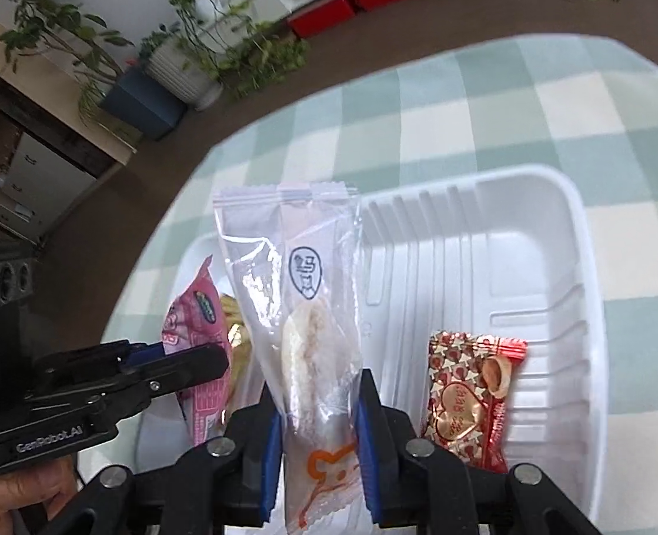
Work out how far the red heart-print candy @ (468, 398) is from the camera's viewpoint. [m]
From the viewpoint of this photo, the red heart-print candy @ (468, 398) is 0.14 metres away.
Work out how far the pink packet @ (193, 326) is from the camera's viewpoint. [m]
From the viewpoint of this photo, the pink packet @ (193, 326) is 0.18 metres away.
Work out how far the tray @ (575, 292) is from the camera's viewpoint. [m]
From the viewpoint of this photo, the tray @ (575, 292) is 0.12 metres away.
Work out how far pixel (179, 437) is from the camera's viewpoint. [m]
From the viewpoint of this photo, pixel (179, 437) is 0.24 metres away.
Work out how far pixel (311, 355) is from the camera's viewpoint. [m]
From the viewpoint of this photo, pixel (311, 355) is 0.09 metres away.
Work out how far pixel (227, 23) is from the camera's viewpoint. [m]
From the viewpoint of this photo, pixel (227, 23) is 1.47 metres away.
